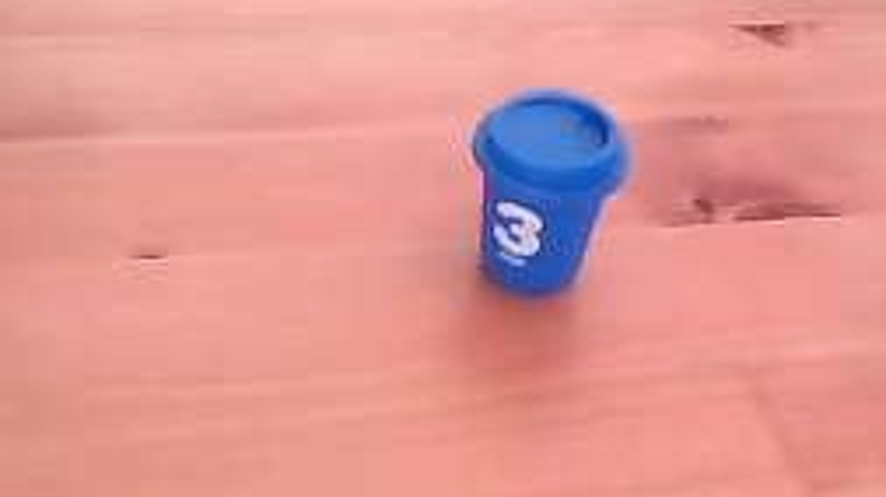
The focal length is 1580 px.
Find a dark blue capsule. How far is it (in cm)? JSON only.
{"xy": [548, 190], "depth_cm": 32.4}
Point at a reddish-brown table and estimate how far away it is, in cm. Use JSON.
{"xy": [138, 397], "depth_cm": 31.6}
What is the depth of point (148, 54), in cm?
38.7
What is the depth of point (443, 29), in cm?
41.7
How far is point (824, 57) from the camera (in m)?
0.44
